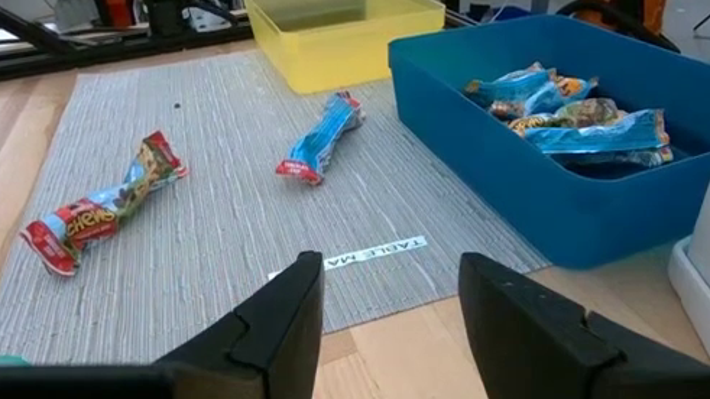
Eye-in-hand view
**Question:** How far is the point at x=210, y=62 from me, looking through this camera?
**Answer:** 60.5 centimetres

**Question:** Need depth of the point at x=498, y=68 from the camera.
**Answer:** 46.0 centimetres

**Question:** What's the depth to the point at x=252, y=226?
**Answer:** 31.8 centimetres

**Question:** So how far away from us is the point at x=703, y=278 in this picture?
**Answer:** 22.1 centimetres

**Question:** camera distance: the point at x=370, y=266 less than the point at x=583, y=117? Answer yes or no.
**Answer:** Yes

